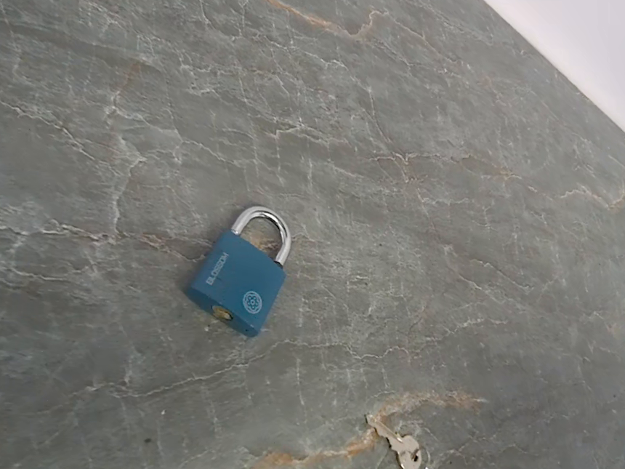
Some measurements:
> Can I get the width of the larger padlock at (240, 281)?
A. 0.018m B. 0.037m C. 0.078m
B
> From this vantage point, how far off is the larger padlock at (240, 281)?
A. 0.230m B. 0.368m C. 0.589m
A
